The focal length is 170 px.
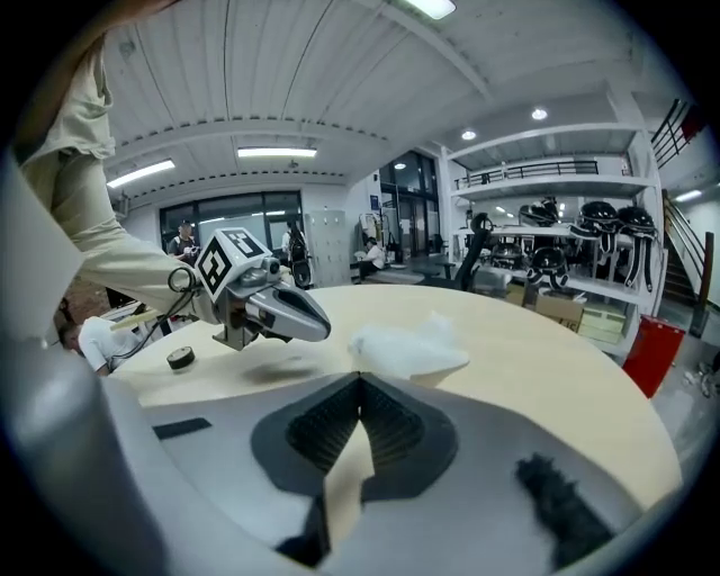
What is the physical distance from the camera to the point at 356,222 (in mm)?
4468

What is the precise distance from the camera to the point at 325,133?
2017mm

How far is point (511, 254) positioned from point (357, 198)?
4.100 metres

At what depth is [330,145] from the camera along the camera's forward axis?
2517 mm

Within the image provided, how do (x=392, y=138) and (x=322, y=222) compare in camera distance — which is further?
(x=322, y=222)

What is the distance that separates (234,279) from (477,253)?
59.44 inches

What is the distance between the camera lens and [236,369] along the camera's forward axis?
0.241 meters

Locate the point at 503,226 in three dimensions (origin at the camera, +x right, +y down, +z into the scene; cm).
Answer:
(127.7, -55.9, 121.7)

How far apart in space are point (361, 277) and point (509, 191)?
3202 mm

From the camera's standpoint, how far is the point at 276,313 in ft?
0.557

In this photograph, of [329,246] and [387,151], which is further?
[329,246]

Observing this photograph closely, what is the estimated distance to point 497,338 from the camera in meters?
0.255

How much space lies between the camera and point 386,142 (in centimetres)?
253.5

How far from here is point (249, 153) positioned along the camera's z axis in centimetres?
177.8

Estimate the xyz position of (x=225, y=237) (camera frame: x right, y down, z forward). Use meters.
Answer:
(-0.170, -0.064, 0.176)

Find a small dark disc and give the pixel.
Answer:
[179,358]

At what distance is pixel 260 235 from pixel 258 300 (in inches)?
171.24
